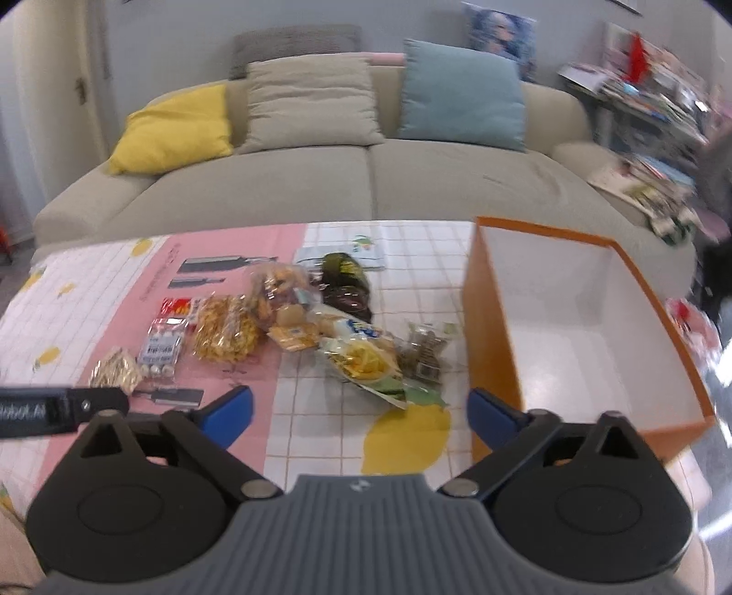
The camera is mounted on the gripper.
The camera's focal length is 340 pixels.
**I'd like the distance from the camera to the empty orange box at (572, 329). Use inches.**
Roughly 15.7 inches from the viewpoint.

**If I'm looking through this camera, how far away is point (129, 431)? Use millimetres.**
69 millimetres.

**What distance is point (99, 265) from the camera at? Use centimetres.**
I'd estimate 54.1 centimetres.

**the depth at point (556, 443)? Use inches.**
That's 2.9 inches.

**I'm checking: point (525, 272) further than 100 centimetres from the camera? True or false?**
false

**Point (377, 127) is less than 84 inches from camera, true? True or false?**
true

